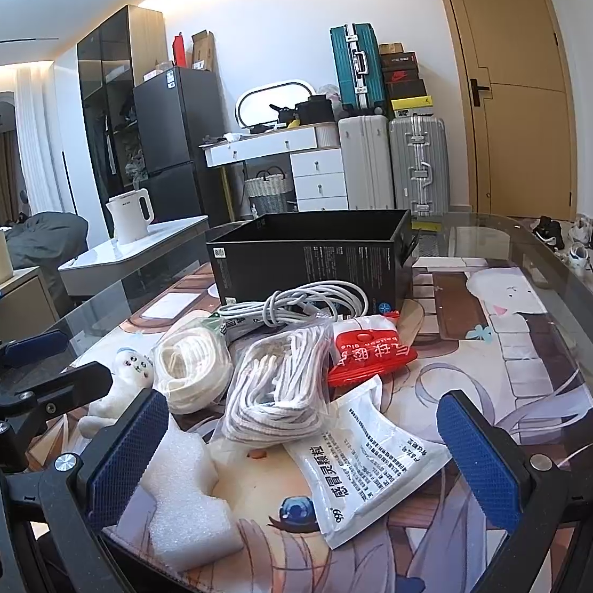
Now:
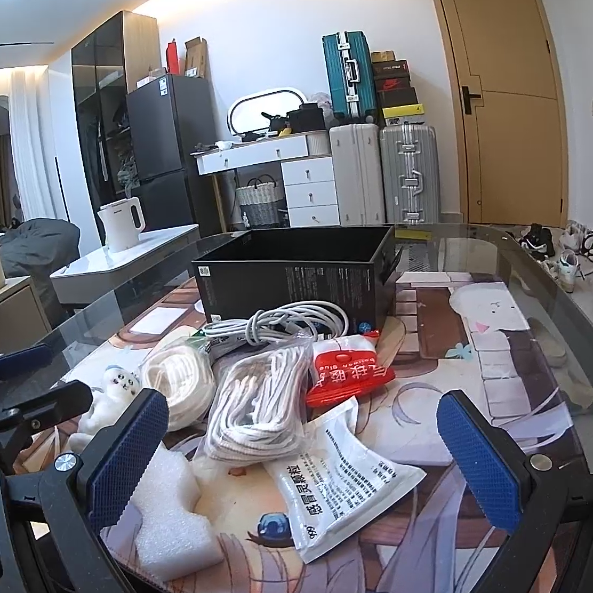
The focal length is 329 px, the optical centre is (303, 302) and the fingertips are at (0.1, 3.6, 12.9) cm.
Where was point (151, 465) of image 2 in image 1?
[164, 451]
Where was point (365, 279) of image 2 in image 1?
[385, 258]
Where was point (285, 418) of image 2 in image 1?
[308, 395]
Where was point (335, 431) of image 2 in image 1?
[360, 410]
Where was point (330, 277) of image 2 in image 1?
[350, 256]
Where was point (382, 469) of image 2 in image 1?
[412, 447]
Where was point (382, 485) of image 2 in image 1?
[411, 464]
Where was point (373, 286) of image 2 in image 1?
[393, 265]
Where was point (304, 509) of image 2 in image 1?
[329, 491]
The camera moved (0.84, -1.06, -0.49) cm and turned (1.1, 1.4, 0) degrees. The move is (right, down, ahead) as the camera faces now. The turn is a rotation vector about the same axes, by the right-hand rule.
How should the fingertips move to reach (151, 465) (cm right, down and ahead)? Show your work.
Same point in image 1: (164, 451)
Lens distortion: too large to triangulate
Depth by eye ≈ 14.8 cm
Right of the camera ≈ -8.2 cm
Down from the camera ≈ 8.8 cm
From the fingertips = (right, down, depth) - fingertips = (-8.2, 8.8, 14.8) - (0.1, 3.6, 12.9) = (-8.3, 5.2, 1.9) cm
If I closed now, would that point be between the fingertips? no
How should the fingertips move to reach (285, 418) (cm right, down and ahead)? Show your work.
Same point in image 1: (308, 395)
Lens distortion: too large to triangulate
Depth by eye ≈ 17.3 cm
Right of the camera ≈ -1.0 cm
Down from the camera ≈ 6.4 cm
From the fingertips = (right, down, depth) - fingertips = (-1.0, 6.4, 17.3) - (0.1, 3.6, 12.9) = (-1.1, 2.8, 4.4) cm
If I closed now, would that point be between the fingertips? no
